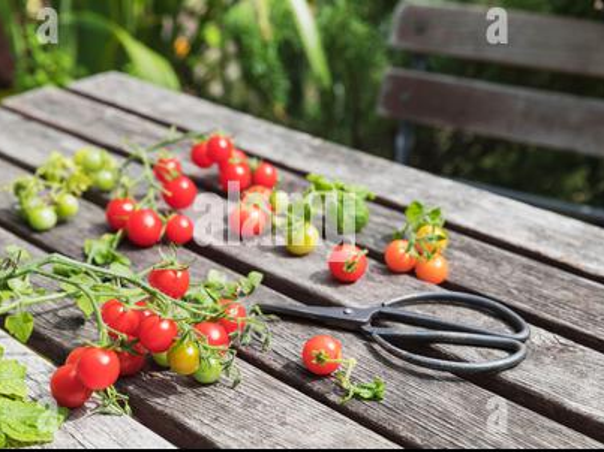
Input: Can the hand, opened 6 cm, get around the cherry tomato seen at (98,368)? Return a boolean.
Output: True
Input: Figure out the length of the black scissor handle seen at (451,339). Use cm.
Output: That's around 10 cm.
Input: How far does the cherry tomato seen at (98,368) lie from the point of view of this shot? Use cm.
Output: The depth is 83 cm.
